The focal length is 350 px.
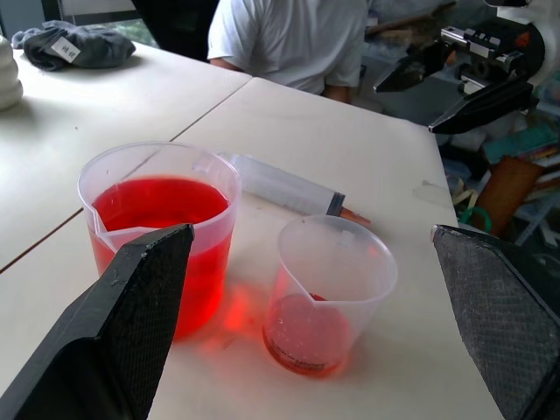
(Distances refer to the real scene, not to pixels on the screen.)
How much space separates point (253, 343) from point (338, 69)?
105.9 cm

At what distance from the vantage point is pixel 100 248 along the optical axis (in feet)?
0.610

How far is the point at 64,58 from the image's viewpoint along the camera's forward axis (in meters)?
0.518

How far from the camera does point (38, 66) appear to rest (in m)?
0.516

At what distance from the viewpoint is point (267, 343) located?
0.244m

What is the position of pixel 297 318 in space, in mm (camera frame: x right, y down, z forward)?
(11, 63, 203)

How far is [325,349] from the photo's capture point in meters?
0.215

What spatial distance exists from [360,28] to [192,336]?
1.113m

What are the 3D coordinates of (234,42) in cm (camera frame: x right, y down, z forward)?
(-10.9, -42.6, 85.8)

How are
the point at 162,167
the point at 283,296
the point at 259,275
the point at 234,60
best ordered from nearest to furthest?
the point at 283,296, the point at 162,167, the point at 259,275, the point at 234,60

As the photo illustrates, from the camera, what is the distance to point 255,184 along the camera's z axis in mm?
380

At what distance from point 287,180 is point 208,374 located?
0.211 m

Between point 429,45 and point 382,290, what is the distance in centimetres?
22.3

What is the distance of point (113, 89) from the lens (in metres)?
0.527

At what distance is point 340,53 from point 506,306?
1.127 metres

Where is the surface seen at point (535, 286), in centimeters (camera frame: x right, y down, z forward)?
(4.8, 1.4, 6.3)

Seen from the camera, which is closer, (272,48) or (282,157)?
(282,157)

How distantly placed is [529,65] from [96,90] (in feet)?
1.749

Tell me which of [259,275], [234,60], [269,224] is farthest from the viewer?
[234,60]

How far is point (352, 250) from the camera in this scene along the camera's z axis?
0.242 meters

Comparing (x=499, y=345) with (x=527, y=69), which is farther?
(x=527, y=69)

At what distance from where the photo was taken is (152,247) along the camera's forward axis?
75 millimetres

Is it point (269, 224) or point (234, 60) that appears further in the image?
point (234, 60)
